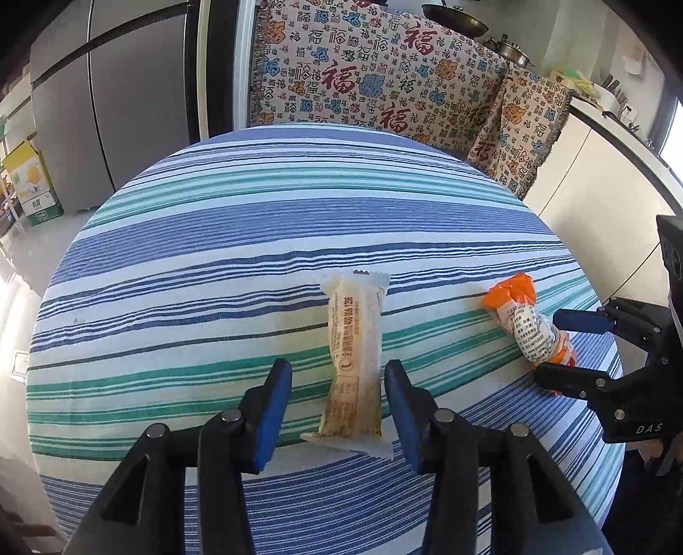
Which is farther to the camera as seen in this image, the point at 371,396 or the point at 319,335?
the point at 319,335

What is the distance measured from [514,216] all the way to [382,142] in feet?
0.744

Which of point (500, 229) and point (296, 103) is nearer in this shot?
point (500, 229)

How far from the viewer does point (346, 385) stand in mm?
117

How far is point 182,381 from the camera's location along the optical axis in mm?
113

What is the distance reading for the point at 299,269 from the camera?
0.172 m

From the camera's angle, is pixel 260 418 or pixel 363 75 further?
pixel 363 75

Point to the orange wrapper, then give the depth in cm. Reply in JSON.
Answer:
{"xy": [532, 327], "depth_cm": 14.7}

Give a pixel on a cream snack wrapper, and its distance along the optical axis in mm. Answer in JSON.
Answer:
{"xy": [355, 363], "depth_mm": 121}

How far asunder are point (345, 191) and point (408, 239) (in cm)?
7.8

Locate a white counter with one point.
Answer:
(598, 162)

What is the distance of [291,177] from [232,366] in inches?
7.49

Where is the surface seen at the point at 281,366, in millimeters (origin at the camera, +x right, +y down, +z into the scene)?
(-23, 31, 107)

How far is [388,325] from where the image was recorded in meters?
0.161

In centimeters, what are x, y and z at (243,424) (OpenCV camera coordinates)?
(-2.9, 4.1, 7.2)

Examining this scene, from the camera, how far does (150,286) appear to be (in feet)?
0.458

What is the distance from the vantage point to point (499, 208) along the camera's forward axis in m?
0.307

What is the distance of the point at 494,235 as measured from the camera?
0.258 meters

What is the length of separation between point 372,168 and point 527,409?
0.942 ft

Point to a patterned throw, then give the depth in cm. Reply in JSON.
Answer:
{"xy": [384, 73], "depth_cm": 64.2}

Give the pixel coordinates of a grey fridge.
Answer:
(120, 94)

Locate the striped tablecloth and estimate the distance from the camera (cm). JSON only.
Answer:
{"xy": [256, 239], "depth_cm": 18.1}

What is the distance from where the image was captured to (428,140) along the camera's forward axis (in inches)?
35.13
